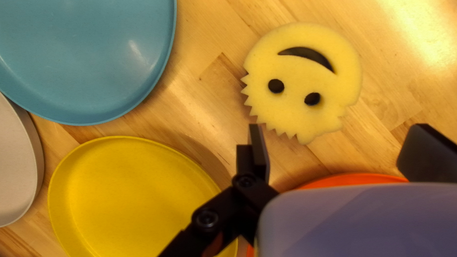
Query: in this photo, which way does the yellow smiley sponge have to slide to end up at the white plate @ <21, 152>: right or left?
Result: left
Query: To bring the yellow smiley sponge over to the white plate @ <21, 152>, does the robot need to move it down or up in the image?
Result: down
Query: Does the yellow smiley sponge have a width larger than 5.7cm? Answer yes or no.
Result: yes
